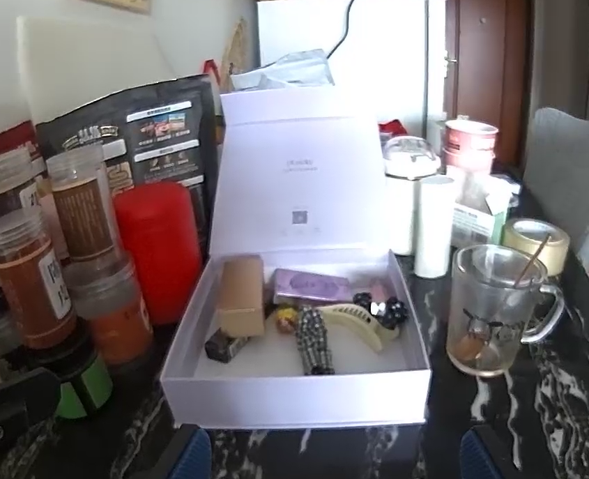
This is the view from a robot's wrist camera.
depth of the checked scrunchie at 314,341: 41 cm.
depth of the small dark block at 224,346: 42 cm.
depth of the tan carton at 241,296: 43 cm.
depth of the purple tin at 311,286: 50 cm.
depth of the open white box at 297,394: 32 cm.
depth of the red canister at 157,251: 45 cm.
